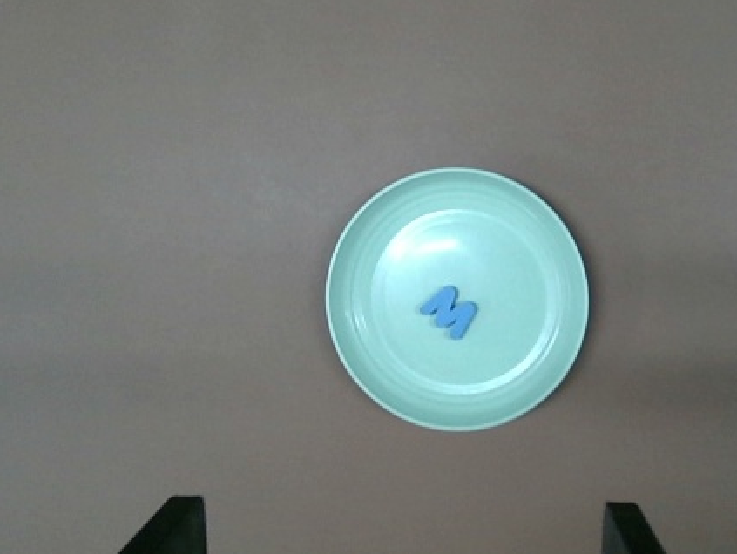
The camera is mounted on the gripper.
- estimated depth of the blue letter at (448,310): 523 millimeters
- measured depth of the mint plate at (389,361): 538 millimeters
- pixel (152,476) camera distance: 605 millimeters
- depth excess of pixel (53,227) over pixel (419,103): 84 millimeters
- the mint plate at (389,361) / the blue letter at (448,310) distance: 63 millimeters
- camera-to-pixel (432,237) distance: 526 millimeters
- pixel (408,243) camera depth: 531 millimeters
